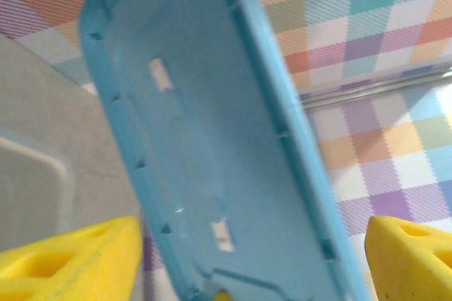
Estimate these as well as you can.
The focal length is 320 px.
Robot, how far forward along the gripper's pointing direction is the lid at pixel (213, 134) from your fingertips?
About 0.136 m, forward only.
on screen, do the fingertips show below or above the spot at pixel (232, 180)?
In the picture, the fingertips are below the spot at pixel (232, 180).
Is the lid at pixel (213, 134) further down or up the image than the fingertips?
In the image, the lid at pixel (213, 134) appears further up.
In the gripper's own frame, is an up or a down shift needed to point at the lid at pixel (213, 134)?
Go down.
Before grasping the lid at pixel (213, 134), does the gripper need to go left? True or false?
True.
